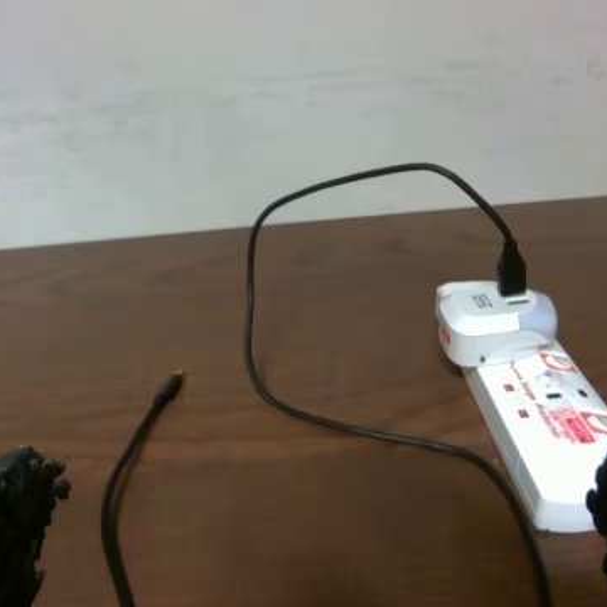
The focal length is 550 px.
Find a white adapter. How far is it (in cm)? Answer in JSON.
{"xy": [555, 427], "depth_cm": 29.0}
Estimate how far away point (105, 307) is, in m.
0.494
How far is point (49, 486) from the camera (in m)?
0.099
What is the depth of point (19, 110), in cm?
54.3
